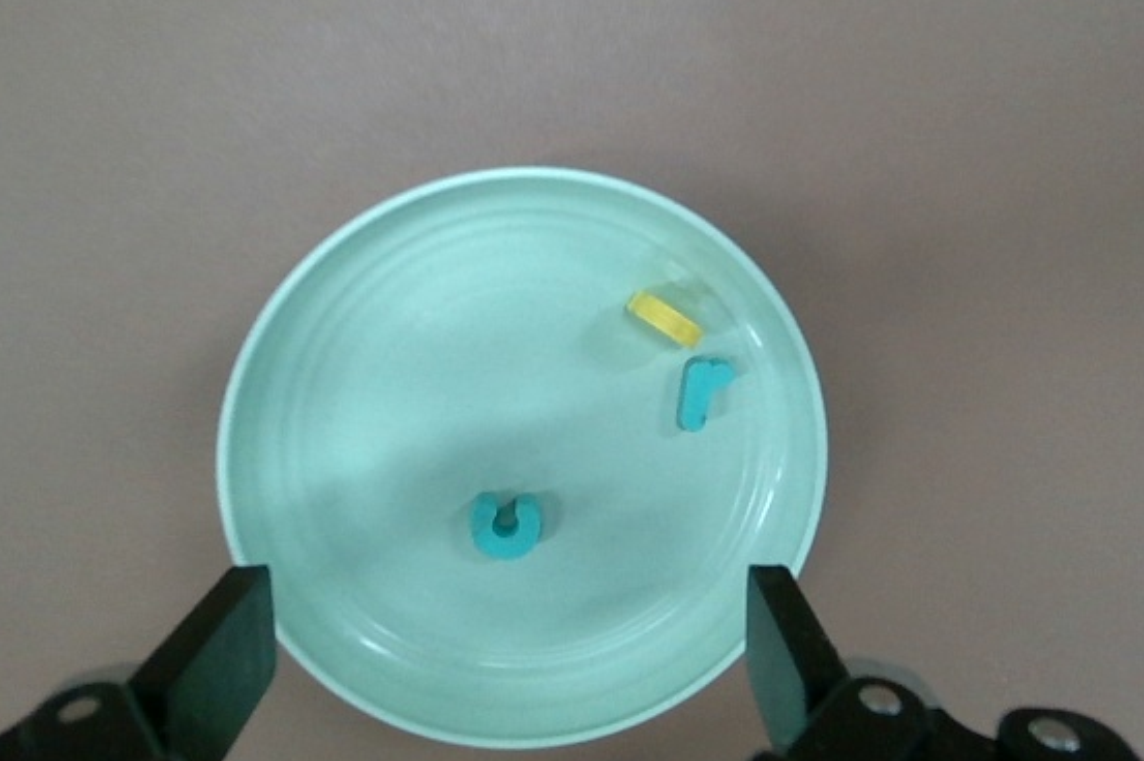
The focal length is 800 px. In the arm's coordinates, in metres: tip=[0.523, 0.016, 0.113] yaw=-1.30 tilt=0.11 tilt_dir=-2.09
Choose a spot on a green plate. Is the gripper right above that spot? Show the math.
Green plate: pixel (454, 354)
Spot straight below the gripper: (508, 405)
Gap right in the picture ≈ -0.018 m
Gap up in the picture ≈ 0.018 m
Picture right, in the arm's axes = (cos(yaw), sin(yaw)) = (cos(-1.30), sin(-1.30)) = (0.267, -0.964)
Picture up, in the arm's axes = (-sin(yaw), cos(yaw)) = (0.964, 0.267)
Move = gap right × picture right + gap up × picture up = -0.018 × (0.267, -0.964) + 0.018 × (0.964, 0.267) = (0.013, 0.022) m
Target = tip + move = (0.523, 0.016) + (0.013, 0.022) = (0.536, 0.038) m
Distance to move = √(0.013² + 0.022²) = 0.026 m
Lined up (within 0.02 m)? 0.026 ≥ 0.02, so no
